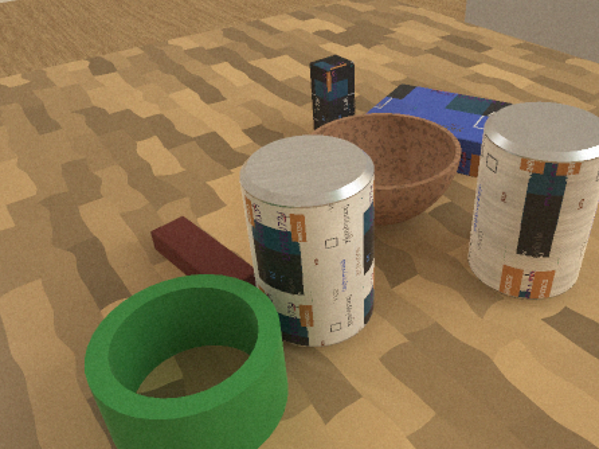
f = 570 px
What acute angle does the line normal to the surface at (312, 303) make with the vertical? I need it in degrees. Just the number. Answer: 90
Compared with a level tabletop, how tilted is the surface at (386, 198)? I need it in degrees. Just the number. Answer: 81
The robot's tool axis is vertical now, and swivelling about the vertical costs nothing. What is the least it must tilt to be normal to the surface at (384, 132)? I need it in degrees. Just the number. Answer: 73
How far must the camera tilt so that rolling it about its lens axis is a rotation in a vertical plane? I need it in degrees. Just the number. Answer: 36
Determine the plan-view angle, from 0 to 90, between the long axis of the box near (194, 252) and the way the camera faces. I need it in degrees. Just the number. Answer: 38
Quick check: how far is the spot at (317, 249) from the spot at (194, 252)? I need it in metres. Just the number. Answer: 0.13
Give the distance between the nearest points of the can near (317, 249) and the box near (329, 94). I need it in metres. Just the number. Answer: 0.19
